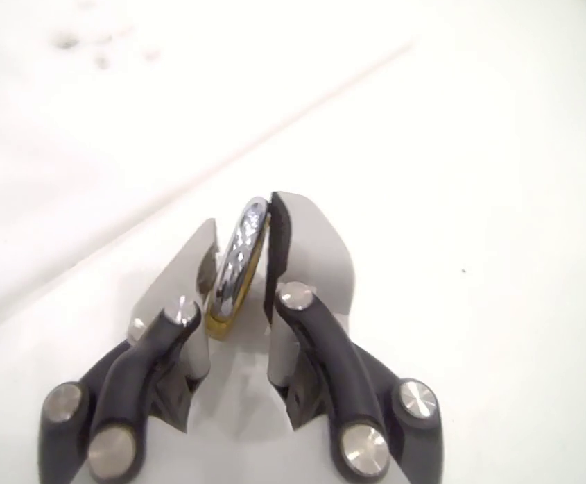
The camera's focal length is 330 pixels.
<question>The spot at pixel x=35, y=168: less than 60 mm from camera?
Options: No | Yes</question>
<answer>No</answer>
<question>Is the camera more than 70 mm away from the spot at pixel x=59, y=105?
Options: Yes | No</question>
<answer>Yes</answer>
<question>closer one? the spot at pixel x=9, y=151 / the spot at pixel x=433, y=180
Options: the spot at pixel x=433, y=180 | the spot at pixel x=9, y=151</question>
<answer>the spot at pixel x=9, y=151</answer>
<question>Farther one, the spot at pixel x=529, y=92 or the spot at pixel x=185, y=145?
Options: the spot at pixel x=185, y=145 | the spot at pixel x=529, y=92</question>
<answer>the spot at pixel x=529, y=92</answer>
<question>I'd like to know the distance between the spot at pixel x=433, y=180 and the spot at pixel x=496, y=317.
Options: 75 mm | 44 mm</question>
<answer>75 mm</answer>
